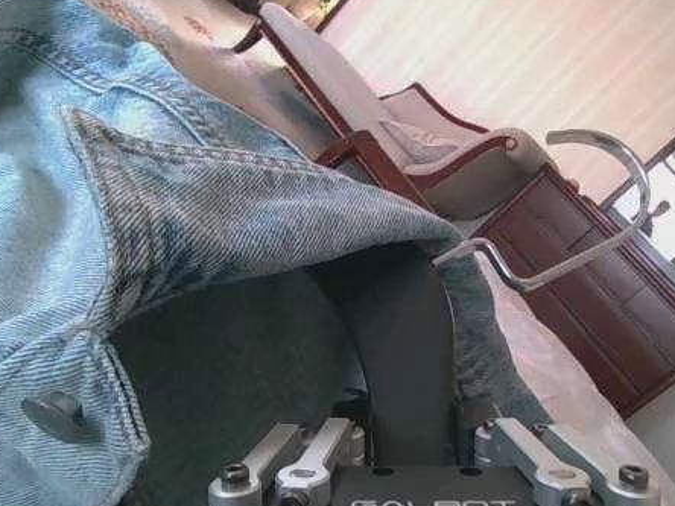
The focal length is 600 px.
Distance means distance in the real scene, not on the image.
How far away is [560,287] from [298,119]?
1.889m

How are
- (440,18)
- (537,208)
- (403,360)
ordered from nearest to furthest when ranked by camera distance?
(403,360)
(537,208)
(440,18)

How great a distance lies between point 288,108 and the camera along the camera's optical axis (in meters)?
3.718

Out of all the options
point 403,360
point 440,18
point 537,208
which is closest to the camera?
point 403,360

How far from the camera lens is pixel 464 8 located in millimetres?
3809

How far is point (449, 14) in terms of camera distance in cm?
386.2

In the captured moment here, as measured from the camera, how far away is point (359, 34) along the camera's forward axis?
4.235 m

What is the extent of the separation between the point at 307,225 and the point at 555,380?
99.0cm

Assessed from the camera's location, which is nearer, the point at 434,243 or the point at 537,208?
the point at 434,243

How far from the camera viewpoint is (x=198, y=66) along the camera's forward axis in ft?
10.198

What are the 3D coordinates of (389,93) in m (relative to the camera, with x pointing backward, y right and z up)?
(-4.045, 0.360, 1.077)

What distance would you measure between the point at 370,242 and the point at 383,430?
0.198 feet

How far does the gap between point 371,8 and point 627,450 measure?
3.768 meters

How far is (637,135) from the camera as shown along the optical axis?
10.273 feet

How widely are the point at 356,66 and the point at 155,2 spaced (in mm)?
1410

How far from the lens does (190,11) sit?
377.1 centimetres

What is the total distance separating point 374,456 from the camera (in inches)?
6.82

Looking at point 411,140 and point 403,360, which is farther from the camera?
point 411,140

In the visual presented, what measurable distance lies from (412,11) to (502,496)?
14.021 feet

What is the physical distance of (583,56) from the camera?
3353 millimetres

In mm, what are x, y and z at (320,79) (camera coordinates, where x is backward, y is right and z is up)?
(-3399, -92, 973)

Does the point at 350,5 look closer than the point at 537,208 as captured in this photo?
No

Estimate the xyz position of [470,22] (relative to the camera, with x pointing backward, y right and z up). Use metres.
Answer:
(-3.771, 0.849, 1.469)
